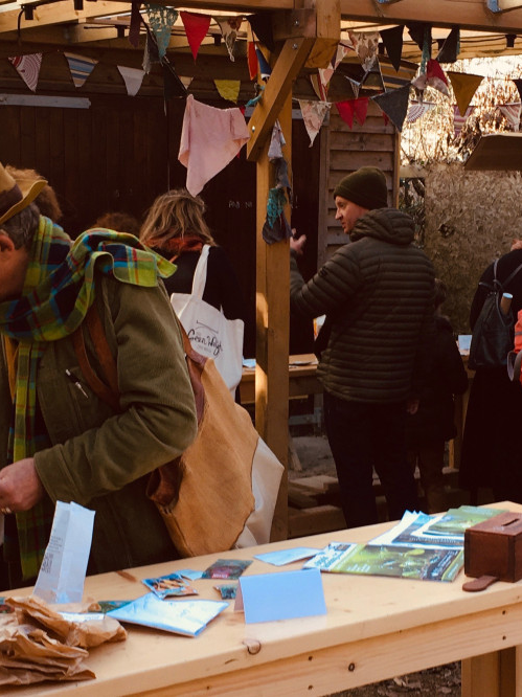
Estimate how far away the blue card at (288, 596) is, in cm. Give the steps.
Edges: (243, 601), (323, 591)
Real size ≈ 15.2 cm
Size in the image = √((323 − 243)² + (601 − 591)²) = 81 px
Focal length ≈ 1070 px
Depth = focal length × real size / size in the image = 1070 × 15.2 / 81 = 200.8 cm
